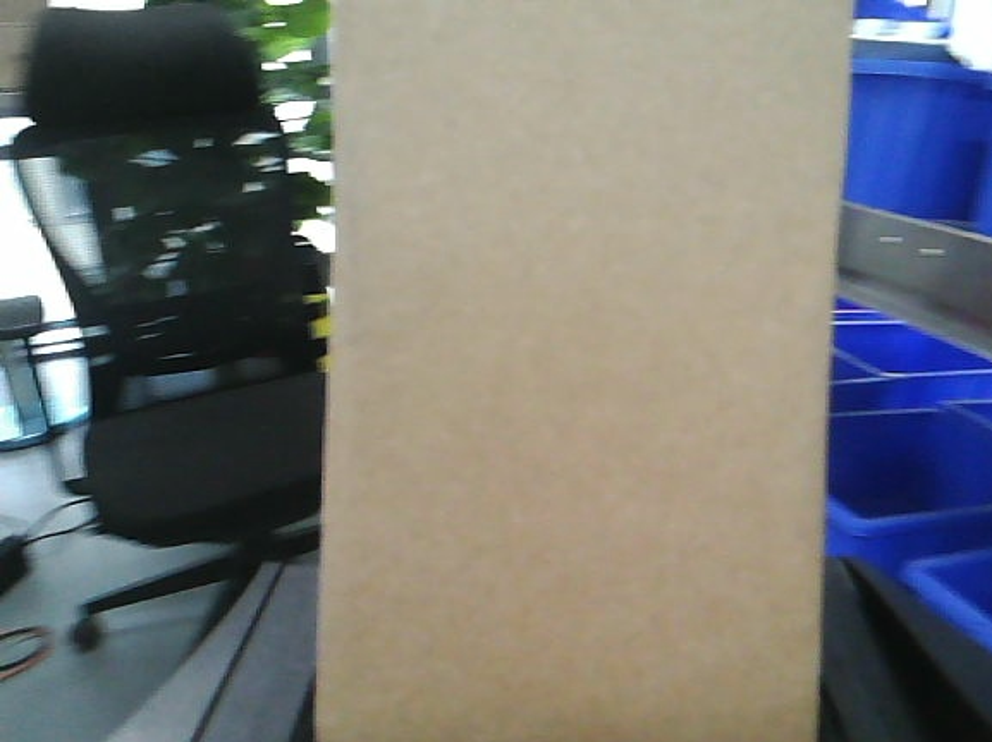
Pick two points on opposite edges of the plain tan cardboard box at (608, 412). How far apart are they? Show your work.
Physical span ~ 4.7 cm
Opposite edges: (328, 406), (825, 417)
Span in pixels = sqrt((825 - 328)**2 + (417 - 406)**2) = 497 px
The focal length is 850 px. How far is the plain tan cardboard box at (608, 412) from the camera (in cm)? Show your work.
Distance = focal length * physical span / span in pixels = 850 * 4.7 / 497 = 8.0 cm
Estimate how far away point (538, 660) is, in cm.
8.1
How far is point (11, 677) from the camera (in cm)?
143.5
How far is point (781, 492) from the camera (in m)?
0.08
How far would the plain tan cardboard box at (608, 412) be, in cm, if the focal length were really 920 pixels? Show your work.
Distance = focal length * physical span / span in pixels = 920 * 4.7 / 497 = 8.7 cm
